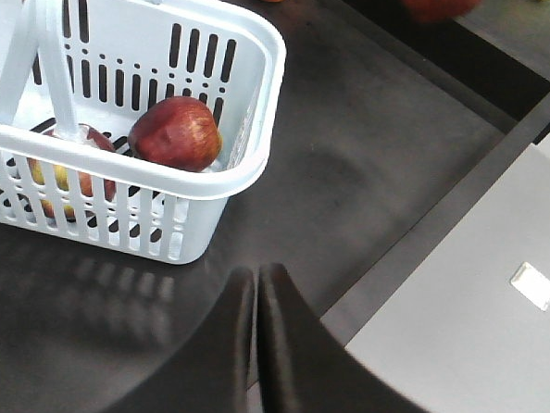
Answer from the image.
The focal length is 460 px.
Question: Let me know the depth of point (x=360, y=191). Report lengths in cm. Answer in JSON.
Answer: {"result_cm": 50}

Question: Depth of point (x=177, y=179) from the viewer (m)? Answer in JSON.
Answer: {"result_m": 0.26}

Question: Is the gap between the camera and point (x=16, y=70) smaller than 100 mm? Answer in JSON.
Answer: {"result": false}

